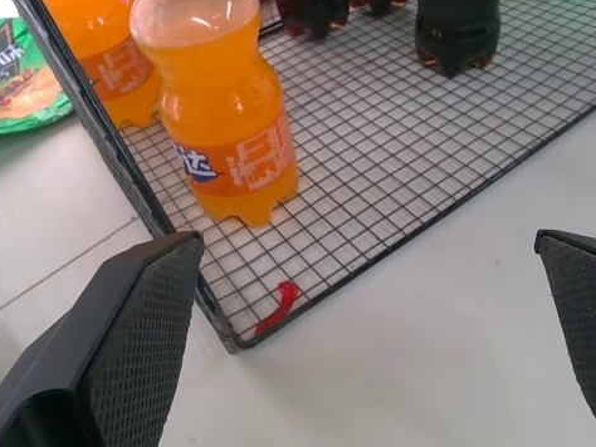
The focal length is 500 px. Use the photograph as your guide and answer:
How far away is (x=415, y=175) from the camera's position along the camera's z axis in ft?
0.937

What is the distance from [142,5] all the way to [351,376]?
0.178m

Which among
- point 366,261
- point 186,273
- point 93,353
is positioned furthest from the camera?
point 366,261

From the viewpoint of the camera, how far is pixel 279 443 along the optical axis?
0.655 feet

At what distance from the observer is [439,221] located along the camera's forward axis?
0.260 metres

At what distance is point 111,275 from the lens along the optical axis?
79mm

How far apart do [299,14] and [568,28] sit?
211 mm

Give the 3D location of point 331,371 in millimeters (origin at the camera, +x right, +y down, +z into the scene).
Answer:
(15, 64, 216)

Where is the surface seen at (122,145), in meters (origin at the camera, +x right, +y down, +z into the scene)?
(-0.055, -0.025, 0.157)

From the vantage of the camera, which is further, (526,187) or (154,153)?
(154,153)

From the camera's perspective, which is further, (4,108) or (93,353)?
(4,108)

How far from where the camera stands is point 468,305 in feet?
0.736

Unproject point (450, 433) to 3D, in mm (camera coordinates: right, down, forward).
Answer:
(59, 81, 190)

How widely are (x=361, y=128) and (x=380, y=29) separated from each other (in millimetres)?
133

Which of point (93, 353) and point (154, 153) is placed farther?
point (154, 153)

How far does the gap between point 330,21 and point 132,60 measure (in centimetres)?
15.7

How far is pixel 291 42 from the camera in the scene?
1.342ft

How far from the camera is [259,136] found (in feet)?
0.777

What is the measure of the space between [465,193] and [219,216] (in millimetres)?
137

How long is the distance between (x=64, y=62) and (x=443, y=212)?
0.627 feet

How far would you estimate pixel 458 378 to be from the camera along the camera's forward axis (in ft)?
0.667

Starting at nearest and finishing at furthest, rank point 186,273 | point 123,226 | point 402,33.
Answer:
point 186,273, point 123,226, point 402,33

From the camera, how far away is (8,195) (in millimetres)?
338
